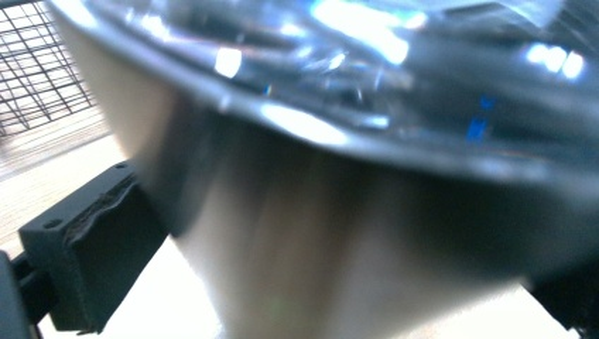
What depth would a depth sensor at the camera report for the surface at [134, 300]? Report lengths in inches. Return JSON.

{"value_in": 6.6}

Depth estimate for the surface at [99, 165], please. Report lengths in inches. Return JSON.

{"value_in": 8.4}

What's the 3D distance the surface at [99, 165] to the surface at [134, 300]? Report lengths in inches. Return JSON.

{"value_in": 4.0}

